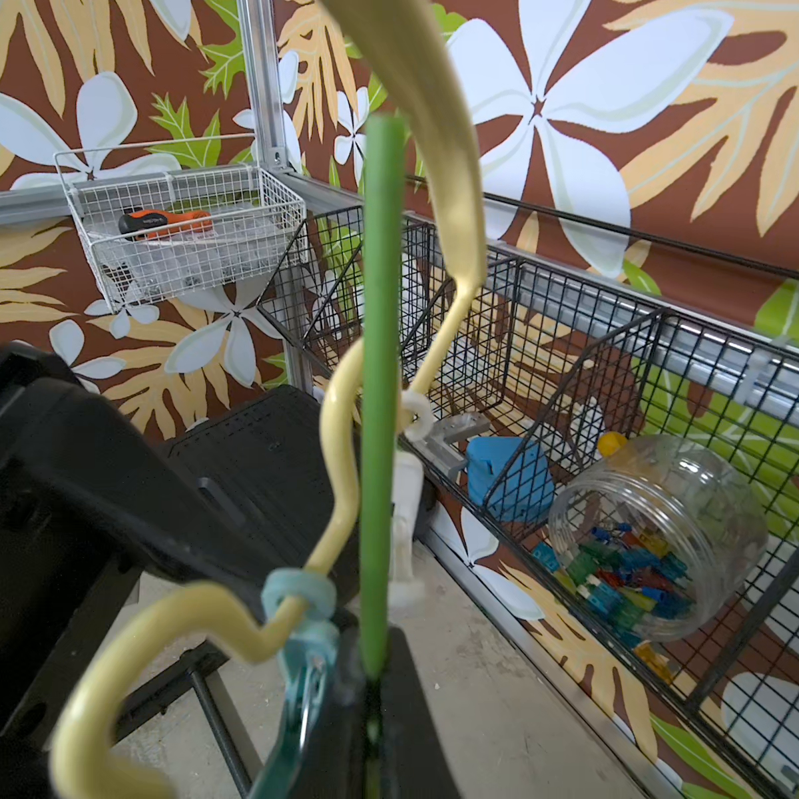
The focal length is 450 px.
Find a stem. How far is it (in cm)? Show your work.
Pixel: (378, 415)
Edge pixels: (375, 685), (385, 117)
Span in pixels = sqrt((385 - 375)**2 + (685 - 117)**2) = 568 px
True span ~ 8.1 cm
Distance = focal length * true span / span in pixels = 450 * 8.1 / 568 = 6.4 cm
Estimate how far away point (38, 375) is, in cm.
10.7
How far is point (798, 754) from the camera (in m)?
0.321
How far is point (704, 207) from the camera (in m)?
0.262
